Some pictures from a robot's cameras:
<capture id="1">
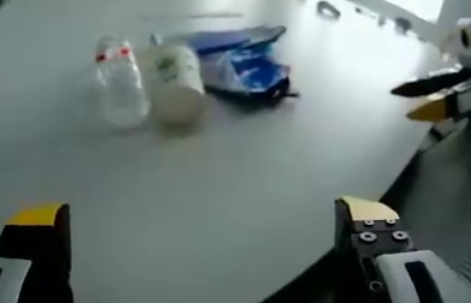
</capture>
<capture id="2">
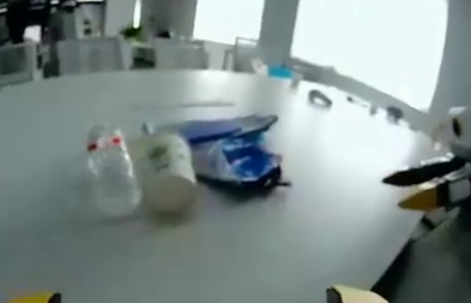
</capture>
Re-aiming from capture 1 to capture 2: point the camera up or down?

up

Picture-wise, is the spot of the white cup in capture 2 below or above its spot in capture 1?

below

